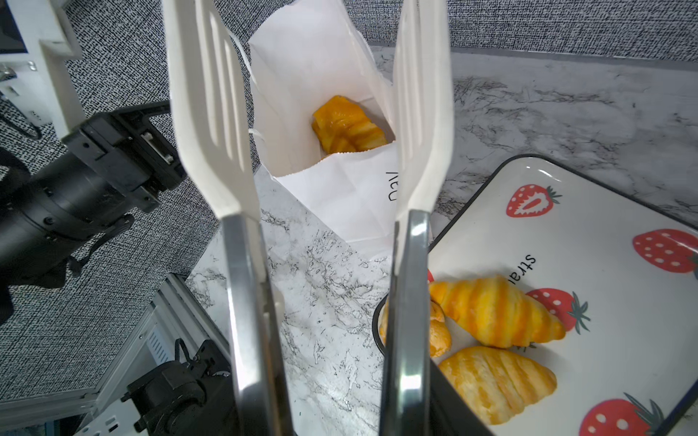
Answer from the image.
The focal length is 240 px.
[INFO] nearest to gripper (the paper bag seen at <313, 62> | the croissant seen at <498, 314>): the croissant
[INFO] approach-axis distance from the jaw tips to the tray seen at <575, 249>: 20 centimeters
[INFO] required lateral move for the tray: right
